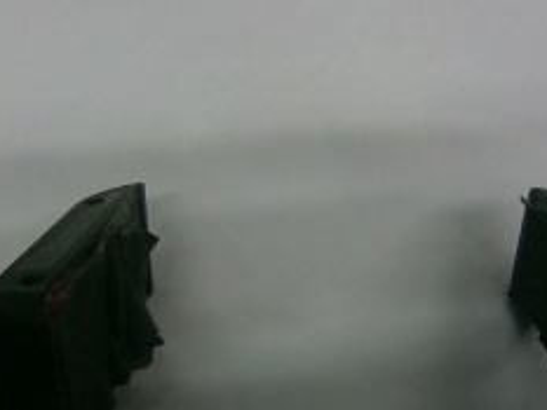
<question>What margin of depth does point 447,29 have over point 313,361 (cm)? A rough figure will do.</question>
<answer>Compared with point 313,361, point 447,29 is farther from the lens by 4 cm.</answer>
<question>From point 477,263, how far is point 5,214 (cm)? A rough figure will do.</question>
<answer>Point 477,263 and point 5,214 are 12 cm apart.</answer>
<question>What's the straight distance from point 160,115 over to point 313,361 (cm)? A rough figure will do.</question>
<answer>The Euclidean distance from point 160,115 to point 313,361 measures 8 cm.</answer>
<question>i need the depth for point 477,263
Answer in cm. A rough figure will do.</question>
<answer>Relative to the camera, point 477,263 sits at a depth of 13 cm.</answer>
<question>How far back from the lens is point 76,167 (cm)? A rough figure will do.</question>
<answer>The estimated depth of point 76,167 from the camera is 14 cm.</answer>
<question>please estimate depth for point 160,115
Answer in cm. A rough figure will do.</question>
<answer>The photo places point 160,115 at a depth of 15 cm.</answer>
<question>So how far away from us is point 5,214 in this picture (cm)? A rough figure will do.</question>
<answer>The depth of point 5,214 is 14 cm.</answer>
